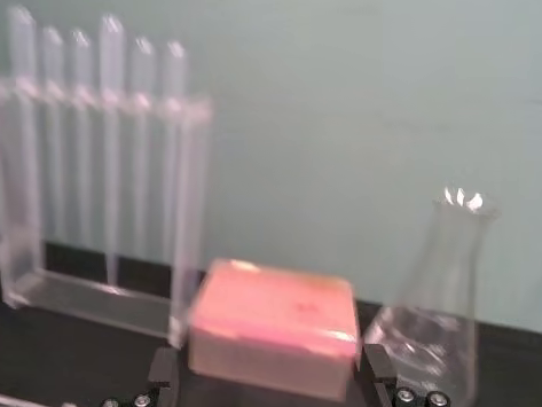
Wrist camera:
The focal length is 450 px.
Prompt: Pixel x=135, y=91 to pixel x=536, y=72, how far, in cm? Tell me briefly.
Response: Best guess: 58.3 centimeters.

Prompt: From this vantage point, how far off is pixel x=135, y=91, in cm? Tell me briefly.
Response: Roughly 31.8 centimeters from the viewpoint.

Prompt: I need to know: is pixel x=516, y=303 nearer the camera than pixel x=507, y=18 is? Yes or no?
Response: No

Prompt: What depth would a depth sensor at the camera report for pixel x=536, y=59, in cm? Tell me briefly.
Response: 65.0 centimeters from the camera.

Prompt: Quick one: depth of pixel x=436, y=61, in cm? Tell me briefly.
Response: Roughly 66.3 centimeters.

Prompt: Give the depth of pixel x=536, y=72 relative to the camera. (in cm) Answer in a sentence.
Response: That's 65.6 centimeters.

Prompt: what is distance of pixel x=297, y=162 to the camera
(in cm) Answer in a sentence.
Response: It's 74.2 centimeters away.

